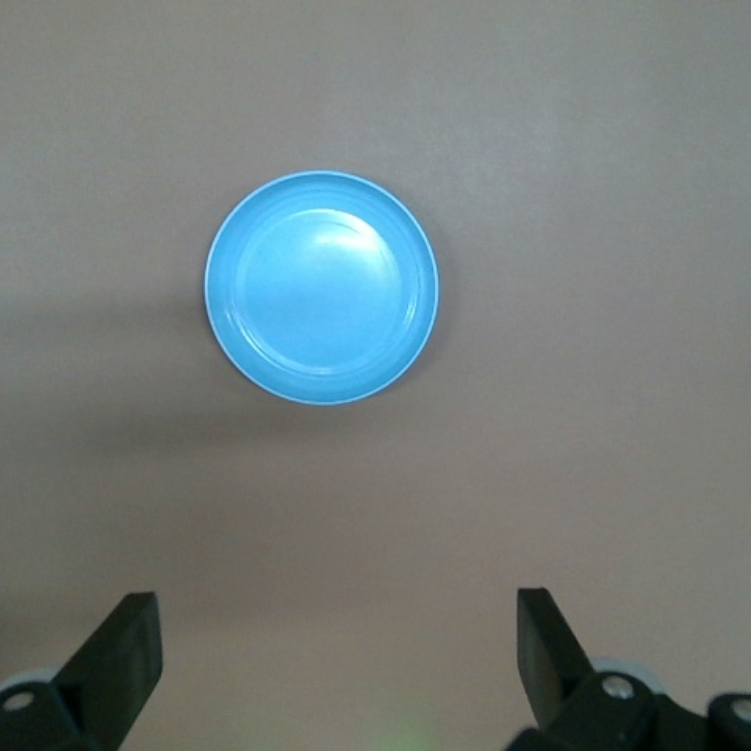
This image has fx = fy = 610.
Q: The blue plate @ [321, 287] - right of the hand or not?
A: No.
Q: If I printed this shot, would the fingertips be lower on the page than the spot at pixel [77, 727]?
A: No.
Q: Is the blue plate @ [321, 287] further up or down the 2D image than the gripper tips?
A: Up.
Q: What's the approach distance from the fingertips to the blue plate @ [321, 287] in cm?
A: 38.0 cm.
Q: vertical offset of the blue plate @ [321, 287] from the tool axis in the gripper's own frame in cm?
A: 9.6 cm up.
